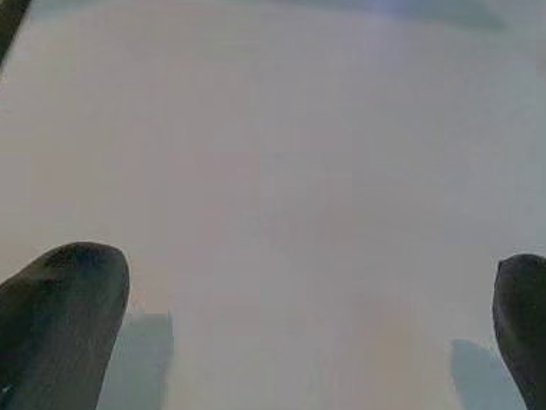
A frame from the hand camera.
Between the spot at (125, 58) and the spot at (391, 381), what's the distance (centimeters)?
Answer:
18.3 cm.
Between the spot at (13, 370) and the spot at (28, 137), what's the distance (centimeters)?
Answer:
14.5 cm.
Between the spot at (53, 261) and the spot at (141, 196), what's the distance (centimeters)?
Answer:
8.8 cm.
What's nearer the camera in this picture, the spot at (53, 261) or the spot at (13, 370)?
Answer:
The spot at (13, 370).
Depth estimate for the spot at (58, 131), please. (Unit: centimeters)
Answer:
19.7 cm.
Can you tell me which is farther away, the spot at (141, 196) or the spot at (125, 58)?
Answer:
The spot at (125, 58).
